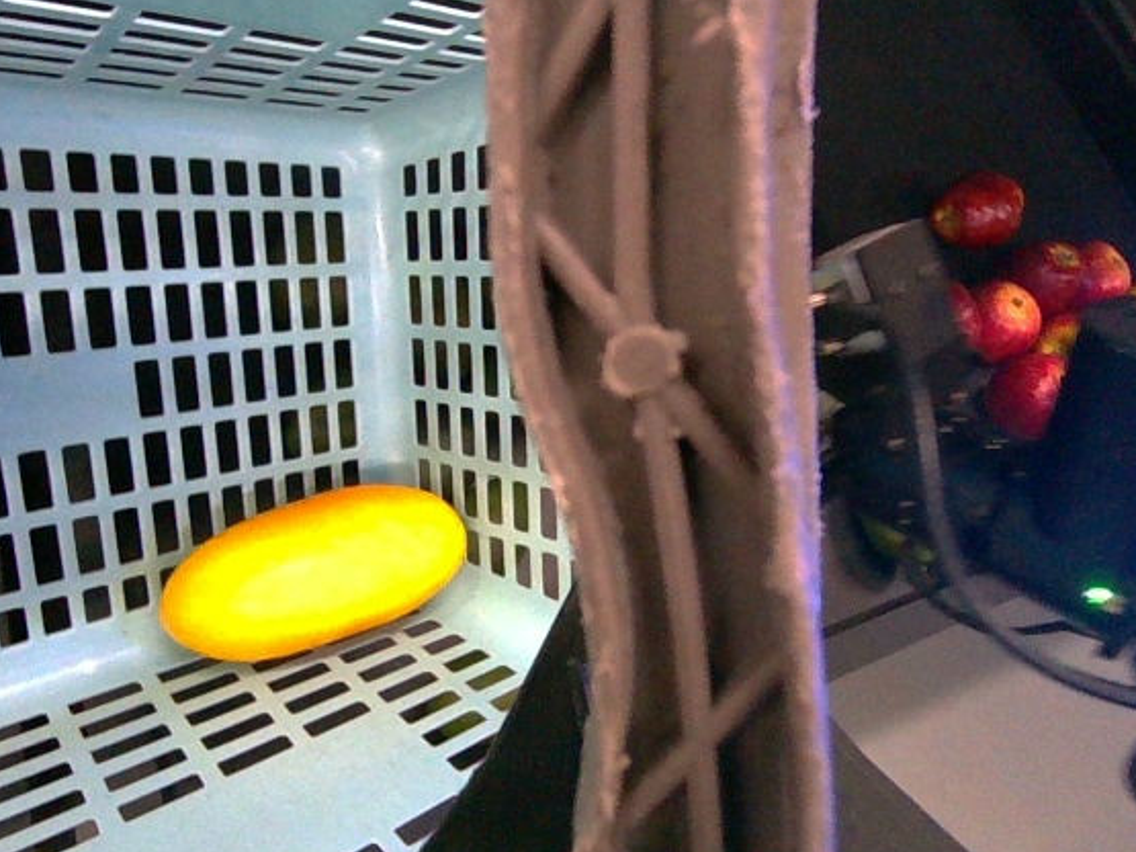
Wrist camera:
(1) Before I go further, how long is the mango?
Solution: about 4.5 in
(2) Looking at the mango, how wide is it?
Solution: about 2.1 in
